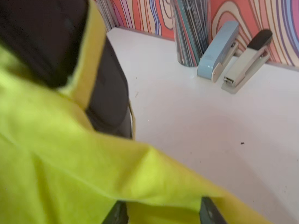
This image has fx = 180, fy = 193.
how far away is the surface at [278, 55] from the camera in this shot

~39.9cm

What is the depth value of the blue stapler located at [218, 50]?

~38.3cm

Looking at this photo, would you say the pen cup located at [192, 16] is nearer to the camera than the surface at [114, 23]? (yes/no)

yes

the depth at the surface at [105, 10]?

~67.3cm

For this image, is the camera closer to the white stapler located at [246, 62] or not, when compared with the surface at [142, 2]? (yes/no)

yes

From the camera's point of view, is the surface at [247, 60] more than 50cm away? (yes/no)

no

